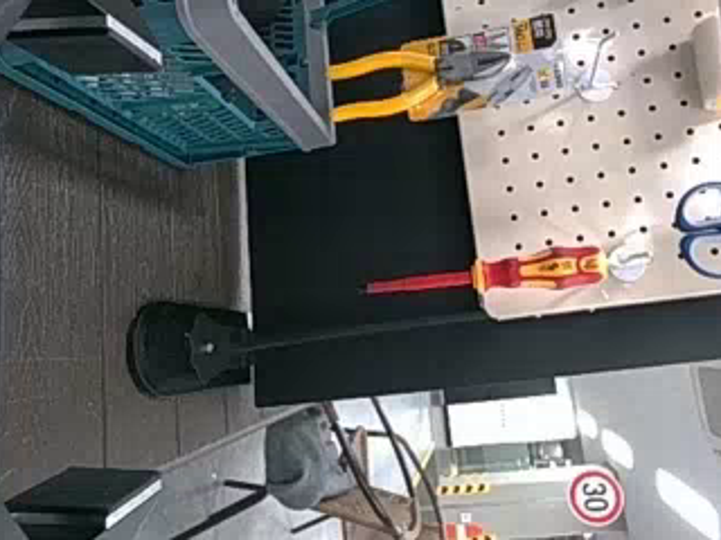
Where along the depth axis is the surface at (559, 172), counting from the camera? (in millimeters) Estimated at 456 mm.
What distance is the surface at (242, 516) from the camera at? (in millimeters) 1838 mm, roughly.
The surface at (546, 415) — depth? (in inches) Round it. It's about 170 in away.
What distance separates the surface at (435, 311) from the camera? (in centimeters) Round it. Depth: 51 cm.
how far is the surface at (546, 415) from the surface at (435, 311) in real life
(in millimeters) approx 4322 mm
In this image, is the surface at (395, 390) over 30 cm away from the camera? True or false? True
